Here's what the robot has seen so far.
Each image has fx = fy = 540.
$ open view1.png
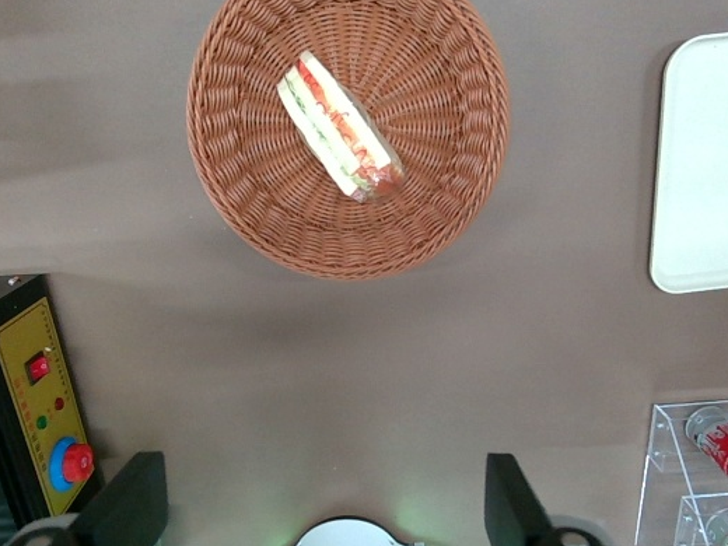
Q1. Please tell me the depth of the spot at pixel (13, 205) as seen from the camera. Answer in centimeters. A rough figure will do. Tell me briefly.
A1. Approximately 57 centimetres.

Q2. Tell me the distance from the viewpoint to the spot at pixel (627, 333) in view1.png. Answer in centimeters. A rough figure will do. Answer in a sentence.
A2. I'd estimate 63 centimetres.

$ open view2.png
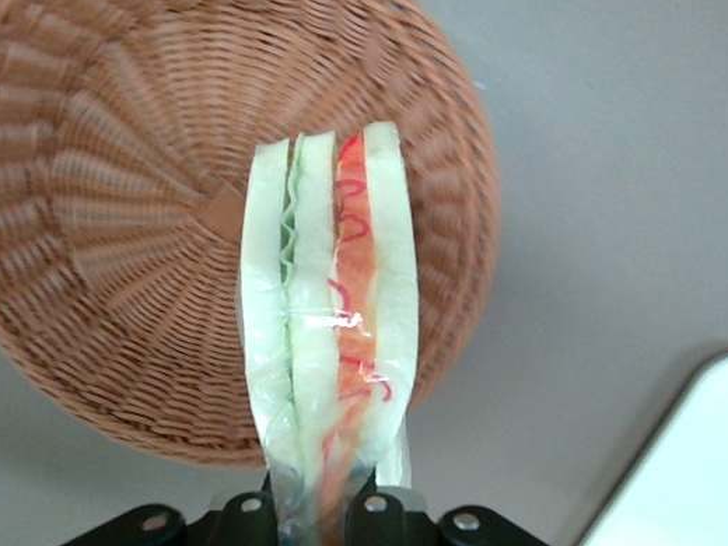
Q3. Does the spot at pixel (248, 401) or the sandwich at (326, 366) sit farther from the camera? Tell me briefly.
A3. Looks like the spot at pixel (248, 401).

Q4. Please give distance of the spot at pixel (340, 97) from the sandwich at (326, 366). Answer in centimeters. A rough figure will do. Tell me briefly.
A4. Straight line: 20 centimetres.

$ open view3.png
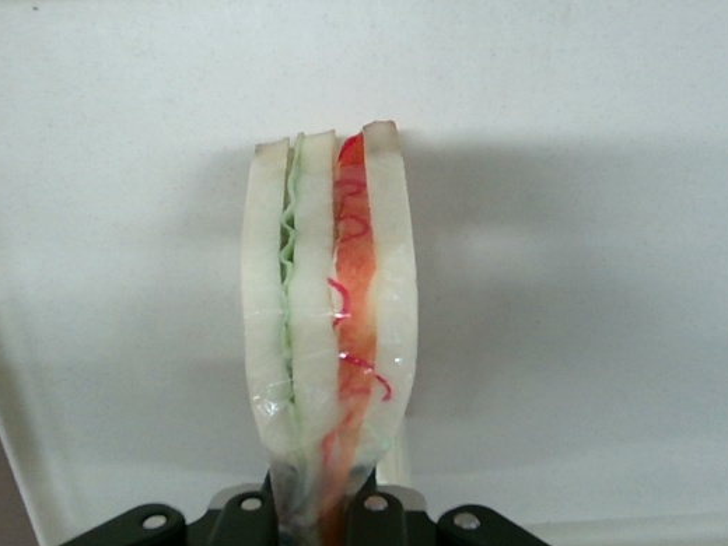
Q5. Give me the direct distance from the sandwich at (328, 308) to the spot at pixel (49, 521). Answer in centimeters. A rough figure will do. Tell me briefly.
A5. About 21 centimetres.

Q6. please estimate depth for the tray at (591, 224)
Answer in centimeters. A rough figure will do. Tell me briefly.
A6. Depth: 21 centimetres.

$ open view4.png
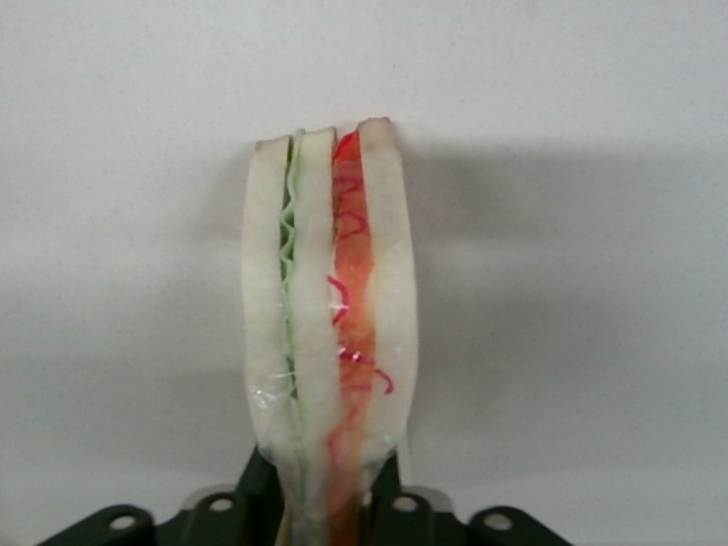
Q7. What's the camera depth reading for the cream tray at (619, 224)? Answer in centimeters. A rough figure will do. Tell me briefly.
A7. Looks like 20 centimetres.

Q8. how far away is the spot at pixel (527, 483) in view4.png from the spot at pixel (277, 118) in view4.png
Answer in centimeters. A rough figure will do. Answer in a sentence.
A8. That's roughly 18 centimetres.

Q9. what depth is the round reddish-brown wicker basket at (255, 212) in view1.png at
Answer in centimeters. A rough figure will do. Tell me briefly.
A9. Roughly 54 centimetres.

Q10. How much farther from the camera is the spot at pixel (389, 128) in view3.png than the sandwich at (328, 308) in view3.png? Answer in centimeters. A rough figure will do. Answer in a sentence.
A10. The spot at pixel (389, 128) in view3.png is 4 centimetres farther back.

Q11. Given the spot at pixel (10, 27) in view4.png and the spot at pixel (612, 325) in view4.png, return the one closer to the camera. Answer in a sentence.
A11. It looks like the spot at pixel (10, 27) in view4.png is nearer.

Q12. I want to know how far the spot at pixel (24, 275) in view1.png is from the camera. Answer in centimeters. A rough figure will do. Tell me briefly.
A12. Looks like 59 centimetres.

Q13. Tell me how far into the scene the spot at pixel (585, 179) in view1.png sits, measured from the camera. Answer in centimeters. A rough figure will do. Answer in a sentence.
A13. Its depth is about 57 centimetres.

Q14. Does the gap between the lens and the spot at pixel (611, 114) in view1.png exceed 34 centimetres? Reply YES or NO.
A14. YES

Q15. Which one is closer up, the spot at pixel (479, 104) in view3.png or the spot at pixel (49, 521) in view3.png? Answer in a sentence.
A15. The spot at pixel (479, 104) in view3.png is closer to the camera.

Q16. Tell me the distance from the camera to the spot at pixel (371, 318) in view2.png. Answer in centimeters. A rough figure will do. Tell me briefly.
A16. Somewhere near 14 centimetres.

